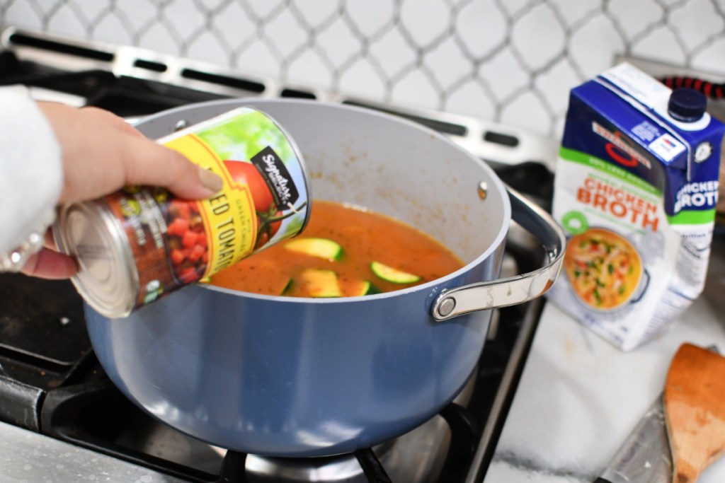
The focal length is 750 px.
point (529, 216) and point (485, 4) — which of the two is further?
point (485, 4)

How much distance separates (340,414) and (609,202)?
39 cm

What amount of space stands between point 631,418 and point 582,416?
48 mm

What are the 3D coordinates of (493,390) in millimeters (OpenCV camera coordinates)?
(128, 145, 733)

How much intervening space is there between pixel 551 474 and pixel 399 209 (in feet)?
1.12

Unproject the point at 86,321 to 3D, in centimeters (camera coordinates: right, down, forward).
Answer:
(-25, 7, 67)

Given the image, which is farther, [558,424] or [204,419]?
[558,424]

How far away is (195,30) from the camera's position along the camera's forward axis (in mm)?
1062

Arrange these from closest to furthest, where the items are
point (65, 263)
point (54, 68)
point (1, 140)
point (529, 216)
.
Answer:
point (1, 140)
point (65, 263)
point (529, 216)
point (54, 68)

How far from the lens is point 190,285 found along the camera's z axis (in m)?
0.49

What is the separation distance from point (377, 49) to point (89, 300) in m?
0.64

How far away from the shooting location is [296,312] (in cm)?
49

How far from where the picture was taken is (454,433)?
0.69 meters

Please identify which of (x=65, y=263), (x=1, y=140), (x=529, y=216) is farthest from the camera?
(x=529, y=216)

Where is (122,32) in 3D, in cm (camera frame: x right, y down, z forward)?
(-35, -31, 109)

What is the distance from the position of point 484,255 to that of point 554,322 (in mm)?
311

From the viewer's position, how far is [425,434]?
2.34 feet

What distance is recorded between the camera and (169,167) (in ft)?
1.47

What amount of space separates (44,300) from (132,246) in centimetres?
37

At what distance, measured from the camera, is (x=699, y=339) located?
32.3 inches

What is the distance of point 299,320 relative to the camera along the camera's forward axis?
19.5 inches

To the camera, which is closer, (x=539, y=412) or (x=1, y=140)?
(x=1, y=140)

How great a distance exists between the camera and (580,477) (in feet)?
2.14
